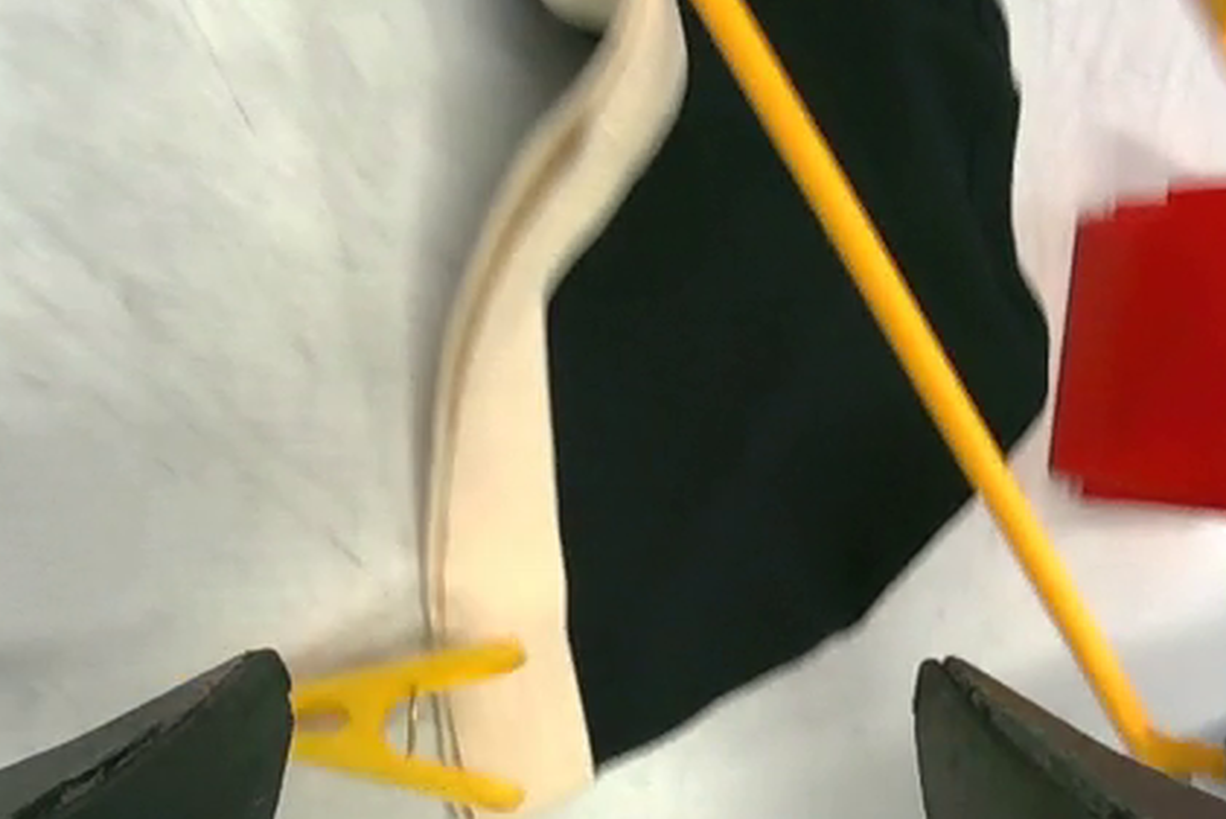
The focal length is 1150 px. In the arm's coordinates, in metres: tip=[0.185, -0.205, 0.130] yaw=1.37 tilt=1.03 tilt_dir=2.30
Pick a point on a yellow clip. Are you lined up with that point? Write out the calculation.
Yellow clip: at (397, 715)
Spot straight below the gripper: (239, 579)
Gap right in the image ≈ 0.036 m
Gap up in the image ≈ -0.035 m
Image right, in the arm's axes = (cos(yaw), sin(yaw)) = (cos(1.37), sin(1.37)) = (0.199, 0.980)
Image up, in the arm's axes = (-sin(yaw), cos(yaw)) = (-0.980, 0.199)
Move = gap right · image right + gap up · image up = 0.036 · (0.199, 0.980) + (-0.035) · (-0.980, 0.199) = (0.041, 0.028) m
Goal = tip + move = (0.185, -0.205) + (0.041, 0.028) = (0.226, -0.177) m
Length of the move = √(0.041² + 0.028²) = 0.050 m
Lined up (within 0.02 m)? 0.050 ≥ 0.02, so no
